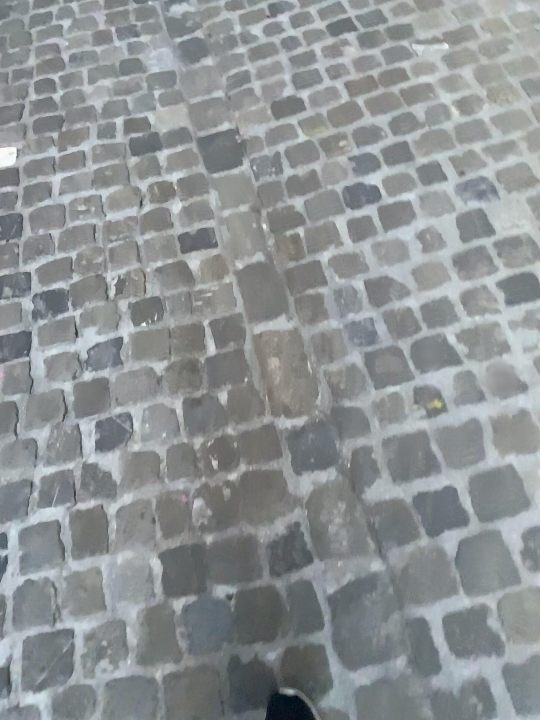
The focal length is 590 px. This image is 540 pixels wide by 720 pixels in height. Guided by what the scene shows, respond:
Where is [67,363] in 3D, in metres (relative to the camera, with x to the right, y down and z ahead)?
(-0.48, 0.02, 1.43)

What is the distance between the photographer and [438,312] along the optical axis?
1.37m

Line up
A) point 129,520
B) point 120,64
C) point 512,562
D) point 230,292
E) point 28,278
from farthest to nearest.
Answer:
1. point 120,64
2. point 28,278
3. point 230,292
4. point 129,520
5. point 512,562

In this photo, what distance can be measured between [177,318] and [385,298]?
51cm

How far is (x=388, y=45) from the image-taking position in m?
1.90

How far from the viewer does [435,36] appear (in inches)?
73.8

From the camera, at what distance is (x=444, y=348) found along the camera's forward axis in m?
1.32

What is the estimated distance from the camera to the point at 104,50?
2113 millimetres

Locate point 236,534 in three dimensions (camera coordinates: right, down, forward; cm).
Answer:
(-6, 36, 118)

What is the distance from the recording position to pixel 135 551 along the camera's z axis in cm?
118

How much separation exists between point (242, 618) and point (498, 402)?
0.67 metres

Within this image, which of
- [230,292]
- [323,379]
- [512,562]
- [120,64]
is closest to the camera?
[512,562]

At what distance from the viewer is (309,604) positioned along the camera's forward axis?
1096mm

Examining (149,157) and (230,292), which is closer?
(230,292)

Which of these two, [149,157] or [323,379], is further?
[149,157]

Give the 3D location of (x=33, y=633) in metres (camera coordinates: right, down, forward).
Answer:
(-0.44, 0.52, 1.11)

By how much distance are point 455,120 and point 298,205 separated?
51 centimetres

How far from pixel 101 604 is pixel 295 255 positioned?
2.99 ft

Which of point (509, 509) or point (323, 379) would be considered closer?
point (509, 509)

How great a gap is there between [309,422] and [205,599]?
0.41 meters

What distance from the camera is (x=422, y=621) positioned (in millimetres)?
1058

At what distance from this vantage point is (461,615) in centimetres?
105

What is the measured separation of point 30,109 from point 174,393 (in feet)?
4.05
